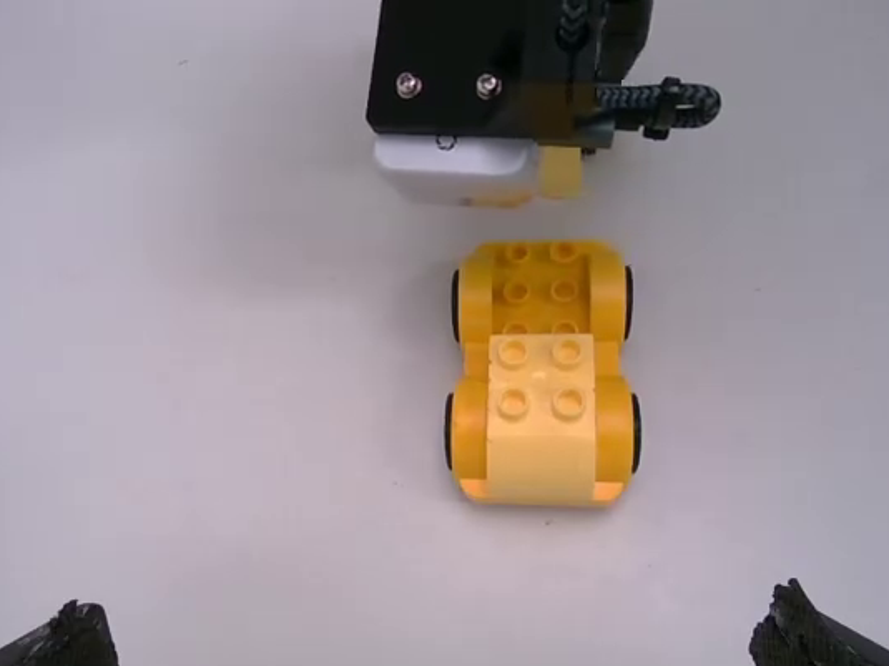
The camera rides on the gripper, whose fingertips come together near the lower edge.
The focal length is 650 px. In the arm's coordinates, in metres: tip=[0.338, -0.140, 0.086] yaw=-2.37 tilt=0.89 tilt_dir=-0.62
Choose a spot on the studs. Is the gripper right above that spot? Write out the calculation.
Studs: at (562, 294)
Going straight down, the gripper lands at: (510, 664)
Error right in the picture ~ 0.027 m
Error up in the picture ~ 0.117 m
Picture right, in the arm's axes = (cos(yaw), sin(yaw)) = (cos(-2.37), sin(-2.37)) = (-0.717, -0.697)
Picture up, in the arm's axes = (-sin(yaw), cos(yaw)) = (0.697, -0.717)
Move = error right * picture right + error up * picture up = 0.027 * (-0.717, -0.697) + 0.117 * (0.697, -0.717) = (0.062, -0.103) m
New position = tip + move = (0.338, -0.140) + (0.062, -0.103) = (0.400, -0.243) m
Length of the move = sqrt(0.062**2 + (-0.103)**2) = 0.120 m
Lined up (within 0.02 m)? 0.120 >= 0.02, so no
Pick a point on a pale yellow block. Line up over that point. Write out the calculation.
Pale yellow block: at (542, 450)
Going straight down, the gripper lands at: (510, 664)
Error right in the picture ~ 0.016 m
Error up in the picture ~ 0.058 m
Picture right, in the arm's axes = (cos(yaw), sin(yaw)) = (cos(-2.37), sin(-2.37)) = (-0.717, -0.697)
Picture up, in the arm's axes = (-sin(yaw), cos(yaw)) = (0.697, -0.717)
Move = error right * picture right + error up * picture up = 0.016 * (-0.717, -0.697) + 0.058 * (0.697, -0.717) = (0.029, -0.053) m
New position = tip + move = (0.338, -0.140) + (0.029, -0.053) = (0.367, -0.193) m
Length of the move = sqrt(0.029**2 + (-0.053)**2) = 0.060 m
Lined up already (within 0.02 m)? 0.060 >= 0.02, so no
